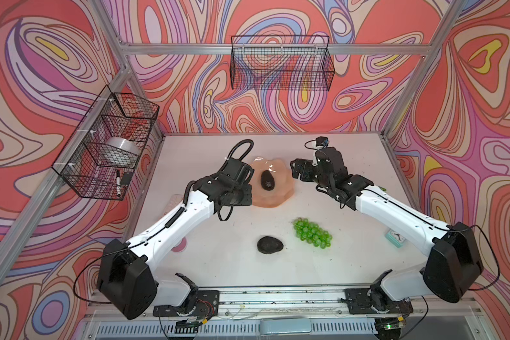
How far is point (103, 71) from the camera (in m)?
0.840
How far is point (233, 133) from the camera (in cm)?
127.4
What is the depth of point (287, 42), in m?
0.933
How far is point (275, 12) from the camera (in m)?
0.854
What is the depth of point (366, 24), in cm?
88.1
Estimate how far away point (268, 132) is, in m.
1.278
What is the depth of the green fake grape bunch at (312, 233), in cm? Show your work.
Edges: (293, 223), (331, 243)
True size ≈ 14.9 cm
Apparent size = sqrt((331 - 293)^2 + (243 - 223)^2) = 43 px
Focal length ≈ 240 px
Depth = focal length * true size / apparent size = 240 * 14.9 / 43 = 83.2 cm
